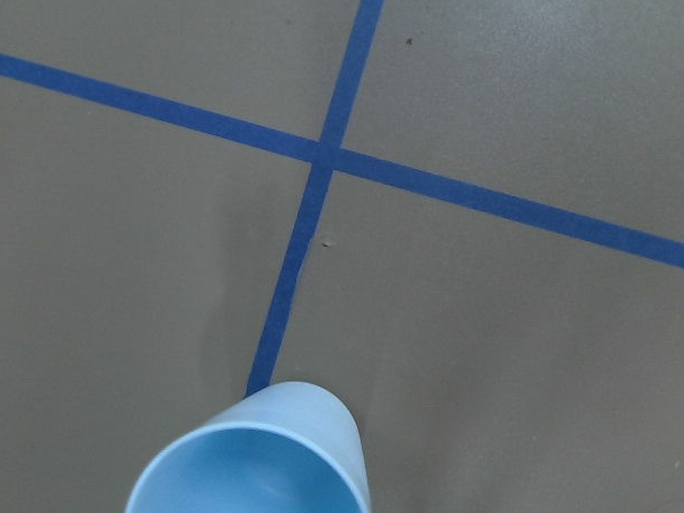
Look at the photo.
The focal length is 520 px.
> The surface at [54, 152] is how far from the camera (centimetres)? Leave out the unit.
24.1
> What's the camera's distance to the surface at [391, 265] (centimetres)? Leave out the unit.
22.8
> The surface at [391, 265] and the surface at [289, 68]: distance (centimetres)? Leave out the unit.
9.8
> Please tell me the depth of the surface at [520, 346] as seen from the camera. Report lengths in centimetres. Leave out the unit.
22.4
> Need depth of the surface at [530, 417] from the camera. Report lengths in centimetres. Leave out the unit.
22.5
> Can you estimate how far the surface at [411, 63] is from the surface at [620, 107] (centimetres)? Leave out the unit.
8.9
